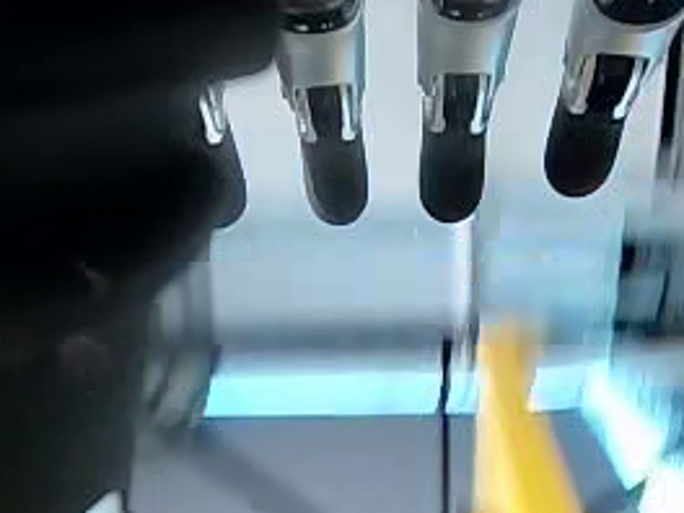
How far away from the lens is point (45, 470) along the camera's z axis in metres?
0.071

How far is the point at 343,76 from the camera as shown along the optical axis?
0.458ft

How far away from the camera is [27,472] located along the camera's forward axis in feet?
0.231

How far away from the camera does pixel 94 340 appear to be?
0.070 meters

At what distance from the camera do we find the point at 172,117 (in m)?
0.064

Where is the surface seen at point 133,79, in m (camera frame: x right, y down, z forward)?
(-0.015, -0.013, 0.060)

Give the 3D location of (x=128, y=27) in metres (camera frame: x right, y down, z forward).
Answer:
(-0.015, -0.016, 0.058)

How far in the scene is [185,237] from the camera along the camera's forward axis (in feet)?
0.234

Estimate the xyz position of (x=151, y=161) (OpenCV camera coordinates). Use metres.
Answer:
(-0.015, -0.007, 0.064)

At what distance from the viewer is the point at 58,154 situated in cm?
5.9

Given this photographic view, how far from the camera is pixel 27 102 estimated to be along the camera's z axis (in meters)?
0.056

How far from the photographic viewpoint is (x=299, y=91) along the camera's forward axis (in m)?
0.142
